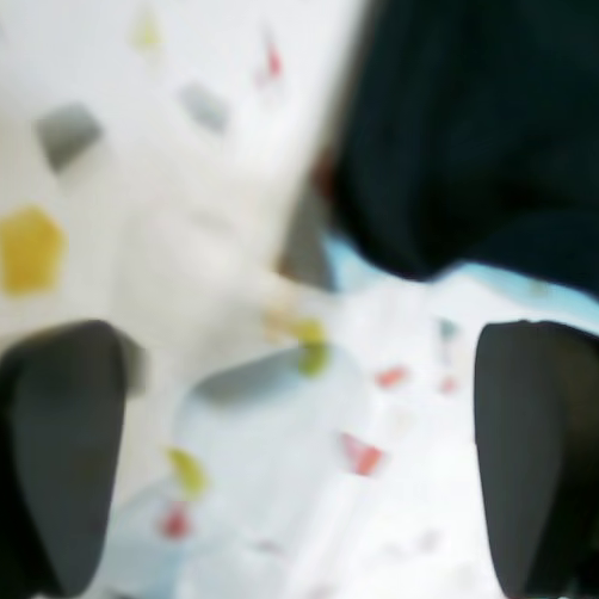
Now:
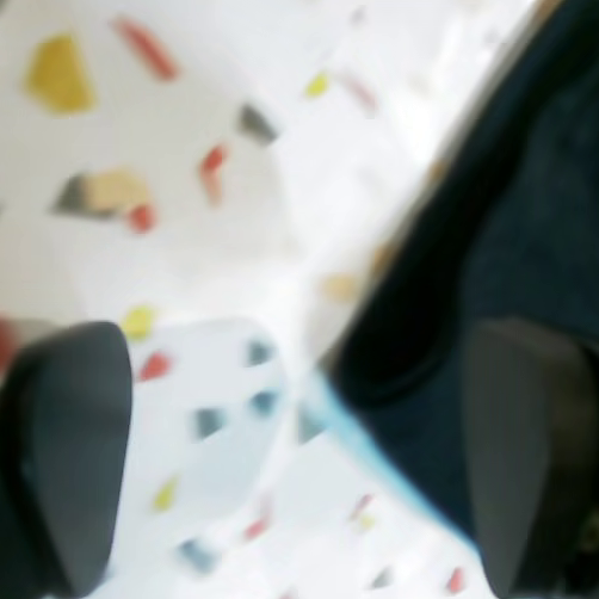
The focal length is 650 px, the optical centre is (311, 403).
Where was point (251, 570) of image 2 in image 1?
[268, 117]
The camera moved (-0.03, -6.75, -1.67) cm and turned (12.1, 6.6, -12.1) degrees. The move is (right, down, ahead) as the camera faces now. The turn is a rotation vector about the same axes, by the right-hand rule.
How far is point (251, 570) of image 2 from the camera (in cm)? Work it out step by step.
Match in image 1: (268, 117)
Lens distortion: small
Corrected for the turn = (268, 117) rotated by (-12.1, -6.6, 12.1) degrees = (241, 256)
Shift in y = 256 - 570 = -314 px
Pixels from centre = 256 - 403 = -147 px
Depth = (focal length · move down - pixels from centre · move ahead) / shift = (650 · (-6.75) - (-147) · (-1.67)) / (-314) = (-4387.5 - 245.49) / (-314) = -4632.99 / (-314) = 14.8 cm
